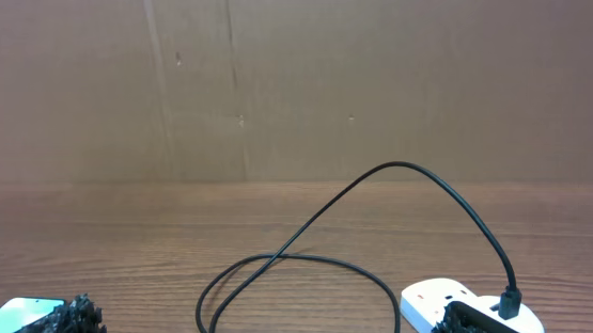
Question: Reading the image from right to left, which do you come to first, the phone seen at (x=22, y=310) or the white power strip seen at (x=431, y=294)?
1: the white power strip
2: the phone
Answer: 1: the white power strip

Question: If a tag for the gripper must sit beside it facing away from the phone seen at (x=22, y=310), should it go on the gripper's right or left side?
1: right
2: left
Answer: 1: right

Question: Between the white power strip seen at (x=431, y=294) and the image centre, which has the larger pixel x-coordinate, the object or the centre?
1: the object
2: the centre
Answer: 1: the object

